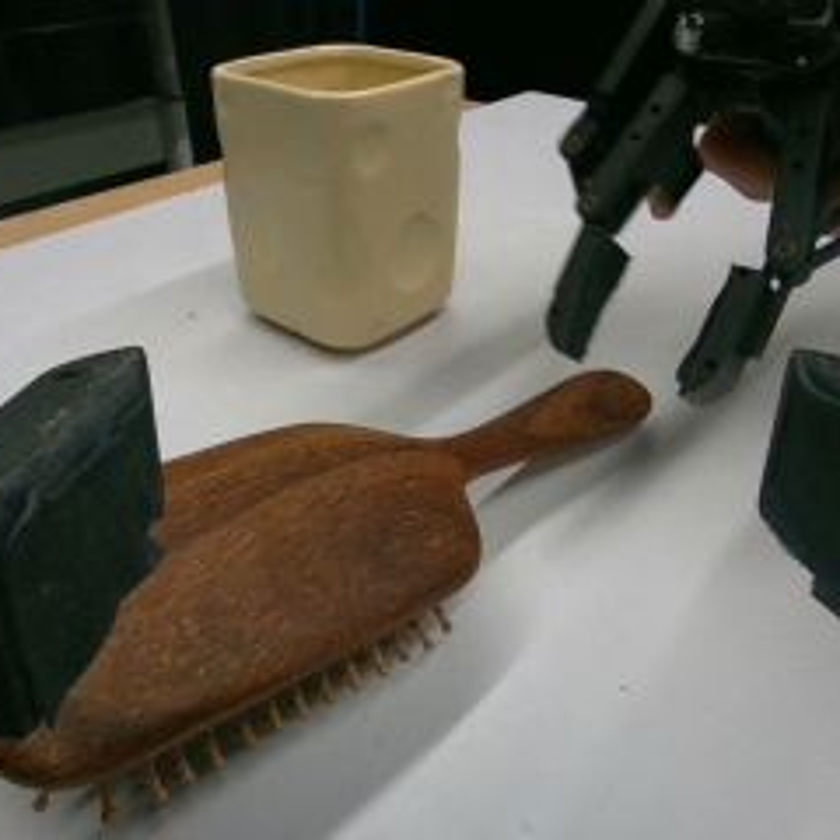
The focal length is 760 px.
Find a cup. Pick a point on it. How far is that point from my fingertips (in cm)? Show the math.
Where the fingertips would meet: pixel (477, 434), depth: about 11.2 cm
Cup: pixel (344, 187), depth: about 28.4 cm
Forward = object depth - fingertip depth = 28.4 - 11.2 = 17.2 cm
Right of the fingertips: about -3.4 cm
Down from the fingertips: about -8.9 cm
Straight-line distance = sqrt(forward^2 + right^2 + down^2) = sqrt(17.2^2 + (-3.4)^2 + (-8.9)^2) = 19.7 cm
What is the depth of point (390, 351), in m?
0.339
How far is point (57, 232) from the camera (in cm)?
44.7
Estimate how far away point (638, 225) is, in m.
0.463
